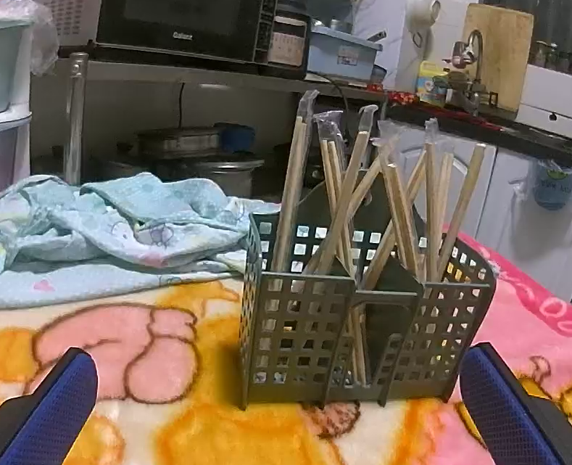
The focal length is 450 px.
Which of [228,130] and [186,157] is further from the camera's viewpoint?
[228,130]

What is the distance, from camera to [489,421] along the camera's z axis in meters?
0.089

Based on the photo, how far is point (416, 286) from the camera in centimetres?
29.3

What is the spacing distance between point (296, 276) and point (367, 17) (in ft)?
5.910

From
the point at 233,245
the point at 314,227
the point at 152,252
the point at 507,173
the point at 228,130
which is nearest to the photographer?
the point at 314,227

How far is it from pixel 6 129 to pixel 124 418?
0.535 meters

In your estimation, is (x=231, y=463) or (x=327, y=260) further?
(x=327, y=260)

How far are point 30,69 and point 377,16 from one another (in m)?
1.525

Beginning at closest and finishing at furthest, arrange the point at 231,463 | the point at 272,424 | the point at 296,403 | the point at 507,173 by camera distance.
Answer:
the point at 231,463 → the point at 272,424 → the point at 296,403 → the point at 507,173

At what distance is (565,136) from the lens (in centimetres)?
162.5

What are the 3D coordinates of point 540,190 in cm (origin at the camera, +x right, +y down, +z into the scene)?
(78.3, -12.9, 121.5)

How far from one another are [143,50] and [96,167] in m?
0.378

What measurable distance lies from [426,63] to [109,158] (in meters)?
1.509

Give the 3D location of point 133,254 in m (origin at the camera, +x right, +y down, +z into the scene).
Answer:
(-0.158, 0.022, 0.445)

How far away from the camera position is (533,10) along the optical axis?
1.712m

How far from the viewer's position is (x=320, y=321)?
28.5 centimetres

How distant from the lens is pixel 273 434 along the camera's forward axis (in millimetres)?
276

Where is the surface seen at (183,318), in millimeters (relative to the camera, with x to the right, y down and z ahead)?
(-91, 77, 390)

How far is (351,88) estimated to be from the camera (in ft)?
4.251

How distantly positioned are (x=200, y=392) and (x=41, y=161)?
85.0cm

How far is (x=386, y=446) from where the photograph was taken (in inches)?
10.91

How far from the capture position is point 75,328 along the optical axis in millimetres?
343

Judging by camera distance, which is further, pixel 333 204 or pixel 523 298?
pixel 523 298
